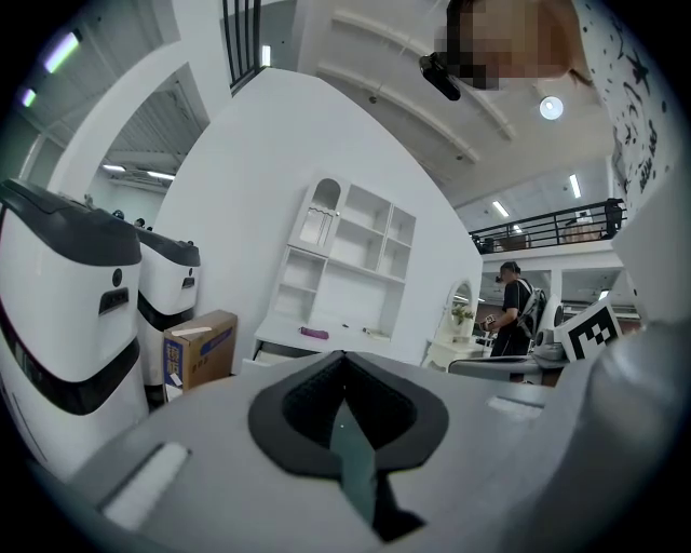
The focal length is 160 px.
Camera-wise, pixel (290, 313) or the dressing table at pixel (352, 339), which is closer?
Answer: The dressing table at pixel (352, 339), it seems.
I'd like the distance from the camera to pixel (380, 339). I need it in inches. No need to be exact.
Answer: It's roughly 47 in from the lens.
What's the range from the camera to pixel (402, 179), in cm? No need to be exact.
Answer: It's about 165 cm away.
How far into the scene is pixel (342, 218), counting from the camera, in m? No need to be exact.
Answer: I'd say 1.16 m.
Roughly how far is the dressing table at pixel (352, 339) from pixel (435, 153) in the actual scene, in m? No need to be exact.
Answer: approx 5.75 m
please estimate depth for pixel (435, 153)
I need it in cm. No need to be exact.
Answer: Depth: 396 cm.
